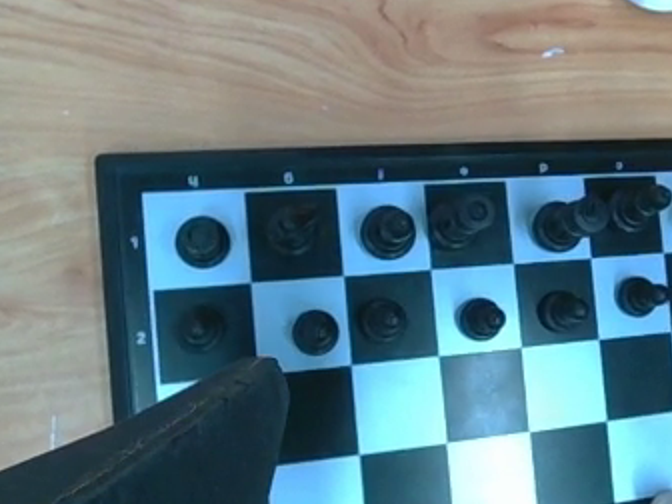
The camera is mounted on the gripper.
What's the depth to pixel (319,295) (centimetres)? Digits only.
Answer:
31.1
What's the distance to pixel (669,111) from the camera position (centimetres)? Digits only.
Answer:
35.0
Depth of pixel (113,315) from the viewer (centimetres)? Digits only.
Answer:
30.6
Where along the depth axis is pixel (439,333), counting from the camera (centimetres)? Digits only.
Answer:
31.3
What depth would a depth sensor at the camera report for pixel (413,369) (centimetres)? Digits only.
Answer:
31.1
